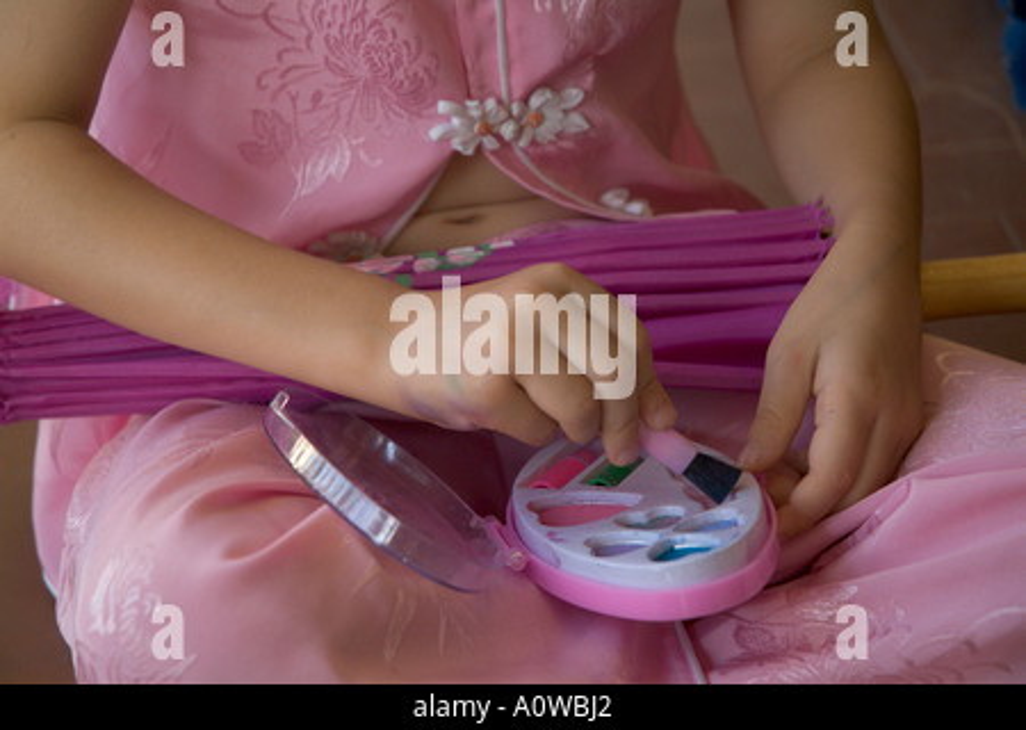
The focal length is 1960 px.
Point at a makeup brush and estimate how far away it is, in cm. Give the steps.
Position in the image: (691, 461)
Edges: (639, 432), (733, 489)
Size in the image = √((733 - 639)² + (489 - 432)²) = 110 px
Actual size ≈ 2.8 cm
Distance from the camera = focal length · actual size / size in the image = 1960 · 2.8 / 110 = 49.9 cm
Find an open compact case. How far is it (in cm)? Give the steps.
Position in the image: (548, 518)
Edges: (270, 436), (771, 569)
Size in the image = √((771 - 270)² + (569 - 436)²) = 518 px
Actual size ≈ 13.1 cm
Distance from the camera = focal length · actual size / size in the image = 1960 · 13.1 / 518 = 49.6 cm
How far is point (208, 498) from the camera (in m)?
0.49
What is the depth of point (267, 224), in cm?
58.2
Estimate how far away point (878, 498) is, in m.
0.51
